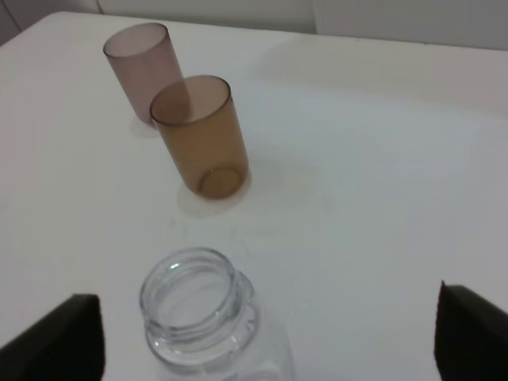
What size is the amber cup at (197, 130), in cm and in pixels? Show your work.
True span ≈ 10.6 cm
Edges: (185, 79), (214, 197)
Span in the image = √((214 - 185)² + (197 - 79)²) = 122 px
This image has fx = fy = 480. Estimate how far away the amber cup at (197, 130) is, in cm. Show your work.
Distance = focal length × true span / span in the image = 480 × 10.6 / 122 = 41.7 cm
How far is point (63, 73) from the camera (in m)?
0.677
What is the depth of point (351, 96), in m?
0.492
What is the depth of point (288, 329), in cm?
32.9
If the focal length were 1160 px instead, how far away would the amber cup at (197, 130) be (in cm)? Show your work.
Distance = focal length × true span / span in the image = 1160 × 10.6 / 122 = 100.8 cm
